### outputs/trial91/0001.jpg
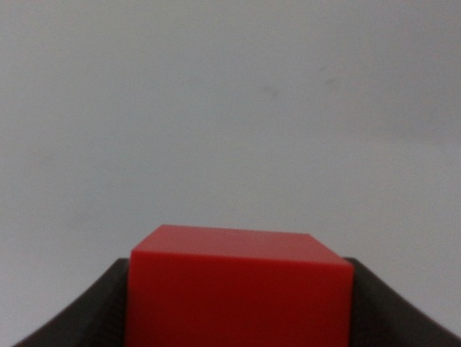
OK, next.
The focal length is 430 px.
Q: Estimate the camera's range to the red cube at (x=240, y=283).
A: About 10.0 cm
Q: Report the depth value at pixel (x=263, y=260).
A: About 10.2 cm
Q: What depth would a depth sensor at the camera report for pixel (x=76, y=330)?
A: About 7.7 cm
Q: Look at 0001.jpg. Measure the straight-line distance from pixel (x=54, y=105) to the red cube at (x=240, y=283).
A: About 18.5 cm
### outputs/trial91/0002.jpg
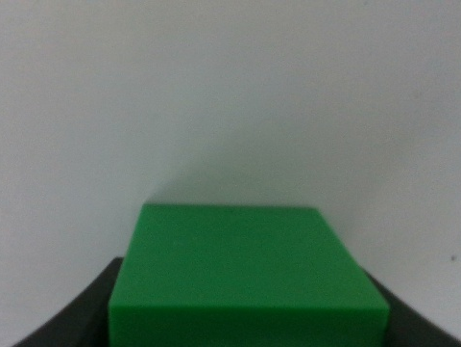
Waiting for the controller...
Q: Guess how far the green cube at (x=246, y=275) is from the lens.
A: About 9.0 cm
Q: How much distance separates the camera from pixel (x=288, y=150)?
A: About 11.9 cm
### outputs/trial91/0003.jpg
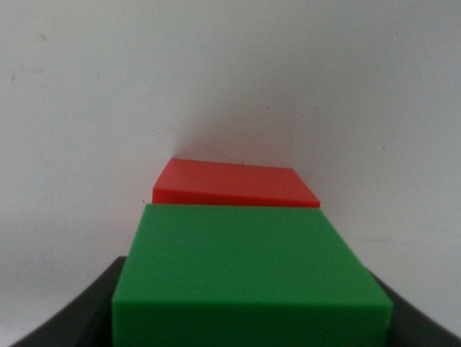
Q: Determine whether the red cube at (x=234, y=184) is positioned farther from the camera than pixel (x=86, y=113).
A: No
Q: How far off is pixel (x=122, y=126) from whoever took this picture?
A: About 16.7 cm
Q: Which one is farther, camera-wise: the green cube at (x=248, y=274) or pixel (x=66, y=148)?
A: Pixel (x=66, y=148)
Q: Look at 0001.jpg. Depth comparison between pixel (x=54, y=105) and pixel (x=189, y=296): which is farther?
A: Pixel (x=54, y=105)
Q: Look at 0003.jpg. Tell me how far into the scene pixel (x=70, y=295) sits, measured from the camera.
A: About 17.8 cm
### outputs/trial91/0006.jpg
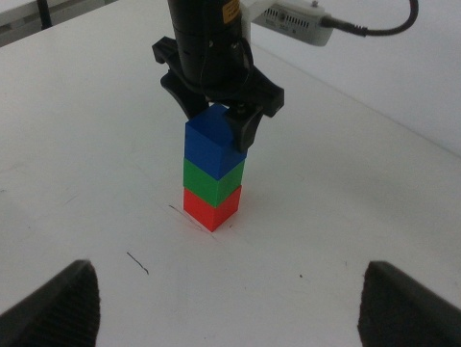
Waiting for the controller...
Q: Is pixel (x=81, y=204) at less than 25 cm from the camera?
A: No
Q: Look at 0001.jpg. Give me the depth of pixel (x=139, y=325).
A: About 10.0 cm
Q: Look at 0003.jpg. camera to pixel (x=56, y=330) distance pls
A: About 7.7 cm
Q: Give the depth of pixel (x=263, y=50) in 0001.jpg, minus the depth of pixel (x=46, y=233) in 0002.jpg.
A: 11.7 cm
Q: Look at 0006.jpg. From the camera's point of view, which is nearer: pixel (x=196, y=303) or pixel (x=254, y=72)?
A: Pixel (x=254, y=72)
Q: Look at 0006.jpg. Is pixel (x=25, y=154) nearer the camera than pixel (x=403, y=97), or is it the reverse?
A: Pixel (x=25, y=154)
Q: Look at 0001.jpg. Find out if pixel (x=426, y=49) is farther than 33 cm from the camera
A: No
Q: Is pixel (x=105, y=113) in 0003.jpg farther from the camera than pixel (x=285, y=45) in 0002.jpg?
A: Yes
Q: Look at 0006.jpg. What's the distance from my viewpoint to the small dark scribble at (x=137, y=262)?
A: About 49.3 cm
